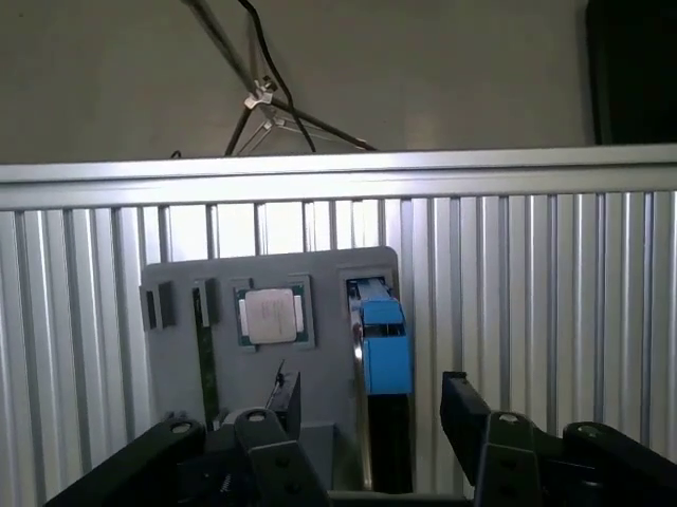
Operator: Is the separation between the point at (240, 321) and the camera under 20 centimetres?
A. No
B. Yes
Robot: A. No
